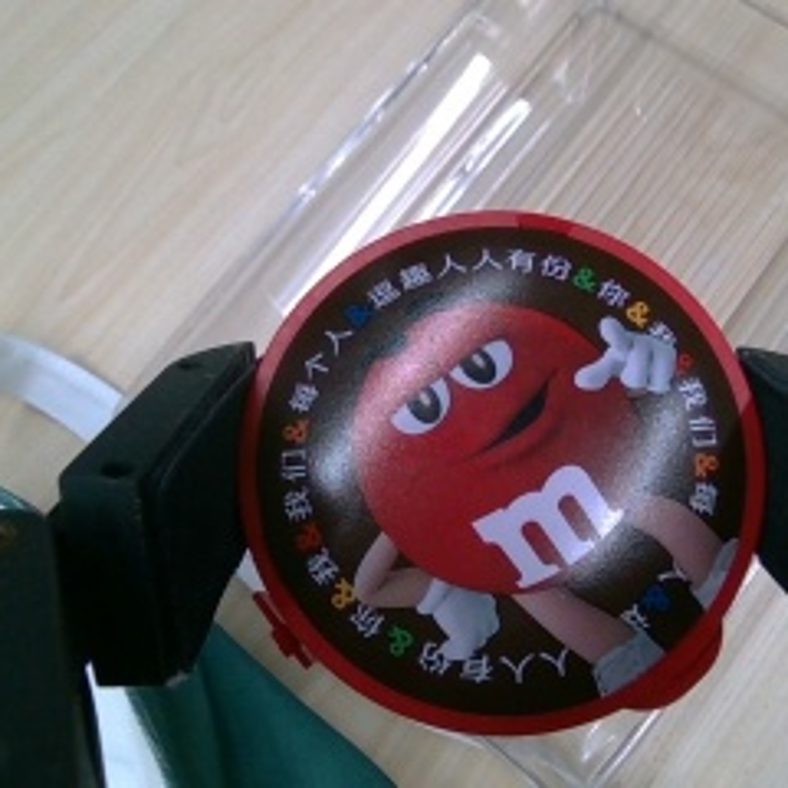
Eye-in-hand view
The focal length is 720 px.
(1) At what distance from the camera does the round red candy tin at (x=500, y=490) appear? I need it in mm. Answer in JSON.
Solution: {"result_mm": 78}
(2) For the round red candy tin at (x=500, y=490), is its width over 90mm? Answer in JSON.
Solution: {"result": false}
